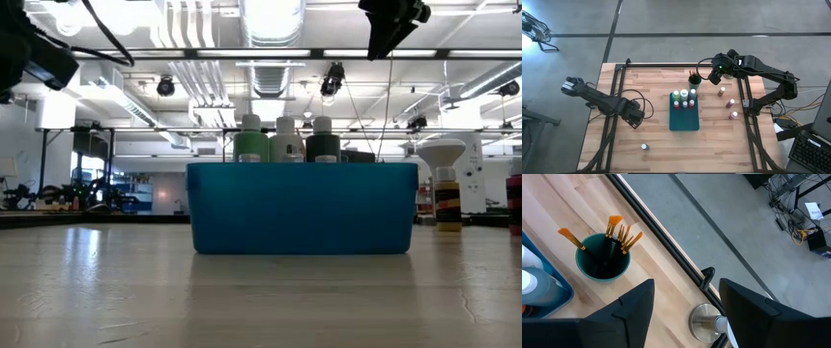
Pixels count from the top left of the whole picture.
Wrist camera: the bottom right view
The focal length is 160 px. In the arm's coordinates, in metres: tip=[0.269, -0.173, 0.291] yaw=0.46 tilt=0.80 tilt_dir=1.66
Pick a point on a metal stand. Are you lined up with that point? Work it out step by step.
Metal stand: pixel (706, 322)
Spot straight below the gripper: (635, 311)
Error right in the image ≈ 0.175 m
Error up in the image ≈ -0.027 m
Image right, in the arm's axes = (cos(yaw), sin(yaw)) = (cos(0.46), sin(0.46)) = (0.896, 0.444)
Image up, in the arm's axes = (-sin(yaw), cos(yaw)) = (-0.444, 0.896)
Move = error right × image right + error up × image up = 0.175 × (0.896, 0.444) + (-0.027) × (-0.444, 0.896) = (0.169, 0.054) m
Goal = tip + move = (0.269, -0.173) + (0.169, 0.054) = (0.438, -0.119) m
Length of the move = √(0.169² + 0.054²) = 0.177 m
Lined up (within 0.02 m)? 0.177 ≥ 0.02, so no
